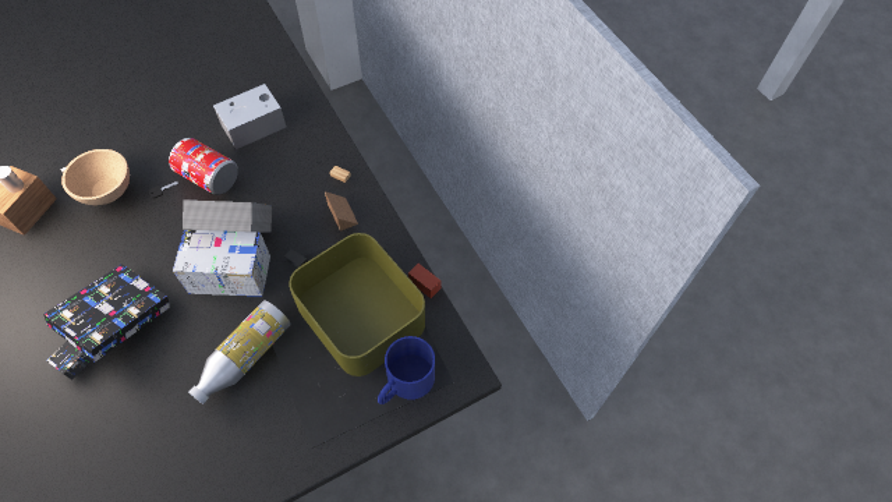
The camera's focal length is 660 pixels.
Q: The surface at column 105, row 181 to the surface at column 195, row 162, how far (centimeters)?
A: 21 centimetres
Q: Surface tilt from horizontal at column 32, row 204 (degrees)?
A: 90 degrees
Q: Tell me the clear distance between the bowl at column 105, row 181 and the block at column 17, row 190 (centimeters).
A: 4 centimetres
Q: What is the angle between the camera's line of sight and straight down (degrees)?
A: 30 degrees
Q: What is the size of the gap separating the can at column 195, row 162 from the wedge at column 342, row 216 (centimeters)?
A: 19 centimetres
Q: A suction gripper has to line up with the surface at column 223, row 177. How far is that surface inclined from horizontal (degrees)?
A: 89 degrees
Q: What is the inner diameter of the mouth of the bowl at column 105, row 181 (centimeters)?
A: 11 centimetres
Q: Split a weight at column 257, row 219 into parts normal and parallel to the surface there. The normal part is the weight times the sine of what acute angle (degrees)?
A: 1 degree
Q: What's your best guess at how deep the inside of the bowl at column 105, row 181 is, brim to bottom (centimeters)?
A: 5 centimetres
